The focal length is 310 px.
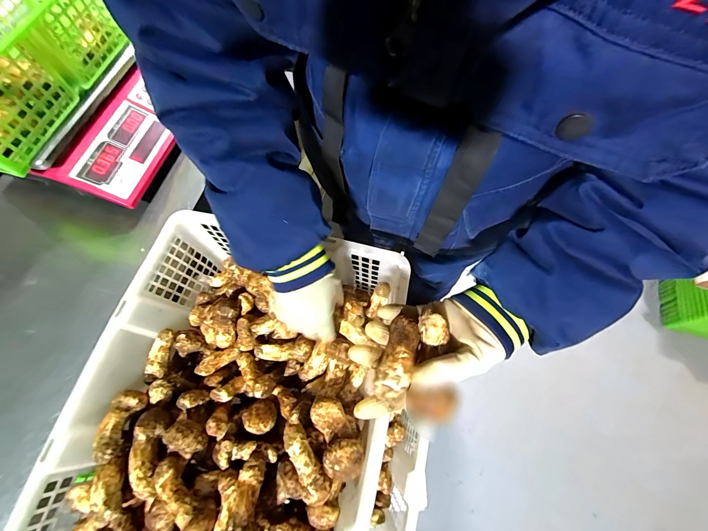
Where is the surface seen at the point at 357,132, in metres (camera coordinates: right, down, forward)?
(0.004, -0.137, 0.313)

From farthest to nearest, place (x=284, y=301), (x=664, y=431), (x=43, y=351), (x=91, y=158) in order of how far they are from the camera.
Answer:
(x=664, y=431), (x=91, y=158), (x=43, y=351), (x=284, y=301)

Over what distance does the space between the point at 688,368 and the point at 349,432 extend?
4.768 feet

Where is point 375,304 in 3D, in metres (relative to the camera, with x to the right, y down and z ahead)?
(0.033, 0.060, 0.469)

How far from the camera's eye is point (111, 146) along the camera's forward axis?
0.475m

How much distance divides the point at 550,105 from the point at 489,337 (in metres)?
0.192

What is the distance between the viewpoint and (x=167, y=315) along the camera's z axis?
0.448 metres

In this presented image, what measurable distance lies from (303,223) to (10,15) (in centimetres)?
65.2

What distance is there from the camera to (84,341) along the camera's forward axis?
0.423m

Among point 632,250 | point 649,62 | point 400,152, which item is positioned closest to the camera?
point 649,62

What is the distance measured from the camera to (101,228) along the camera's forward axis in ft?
1.617

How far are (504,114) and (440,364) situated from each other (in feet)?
0.613

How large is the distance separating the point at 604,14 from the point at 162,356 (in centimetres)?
53.8

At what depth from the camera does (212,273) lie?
540 mm

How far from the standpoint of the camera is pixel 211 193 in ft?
1.038

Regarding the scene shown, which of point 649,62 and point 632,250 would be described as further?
point 632,250

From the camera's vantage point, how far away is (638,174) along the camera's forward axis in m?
0.153

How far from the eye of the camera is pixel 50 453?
0.337 m

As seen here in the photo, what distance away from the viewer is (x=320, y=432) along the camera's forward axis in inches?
14.97

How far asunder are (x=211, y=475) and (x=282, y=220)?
0.326 meters

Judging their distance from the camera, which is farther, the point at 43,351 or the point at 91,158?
the point at 91,158

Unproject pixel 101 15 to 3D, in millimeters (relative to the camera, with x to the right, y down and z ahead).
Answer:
(-372, -368, 451)
